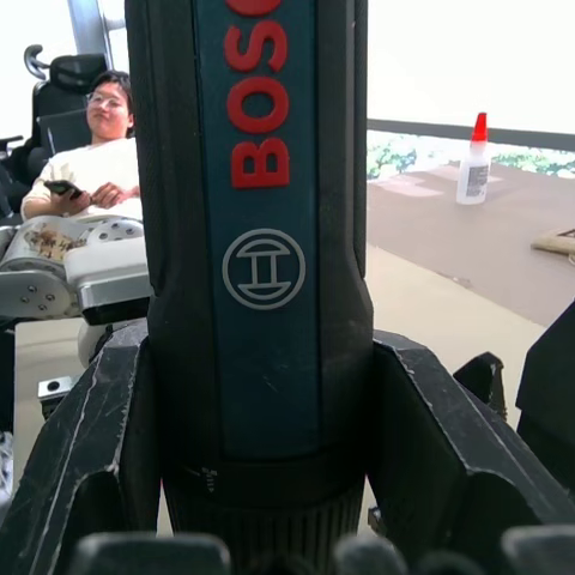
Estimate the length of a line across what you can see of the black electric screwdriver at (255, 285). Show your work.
Real span ≈ 3.2 cm
Edges: (154, 287), (364, 283)
Span in the image = sqrt((364 - 154)^2 + (287 - 283)^2) = 210 px
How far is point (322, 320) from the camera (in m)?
0.069
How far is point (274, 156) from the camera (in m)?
0.064
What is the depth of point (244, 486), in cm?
7.6
